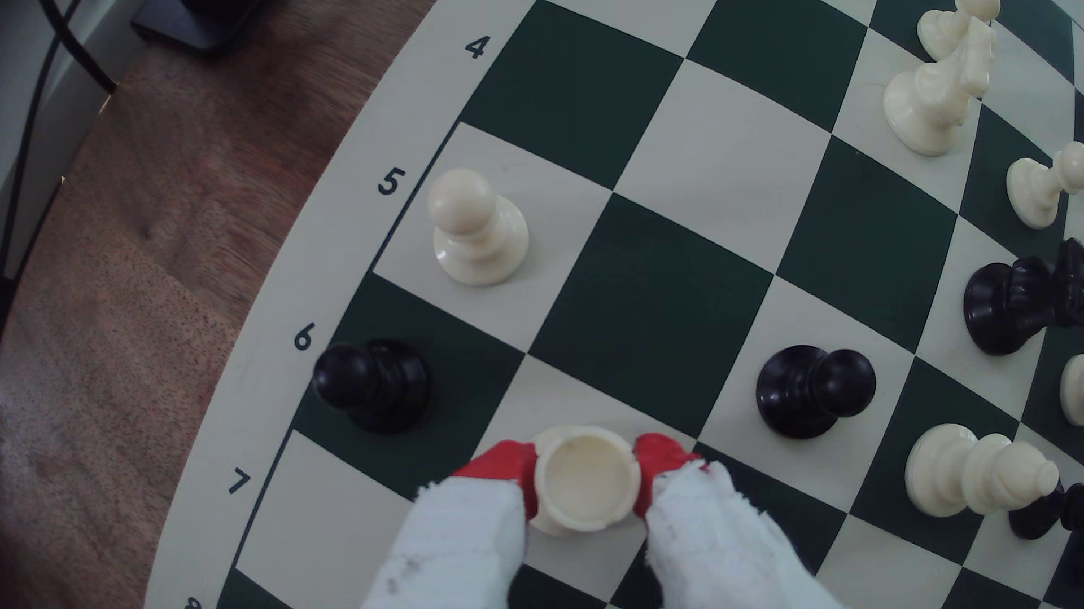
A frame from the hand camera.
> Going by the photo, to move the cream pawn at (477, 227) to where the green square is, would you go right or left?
right
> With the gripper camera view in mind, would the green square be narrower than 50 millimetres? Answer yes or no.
yes
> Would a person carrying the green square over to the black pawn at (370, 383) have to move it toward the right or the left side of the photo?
left
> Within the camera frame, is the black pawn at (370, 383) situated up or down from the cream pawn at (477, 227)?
down
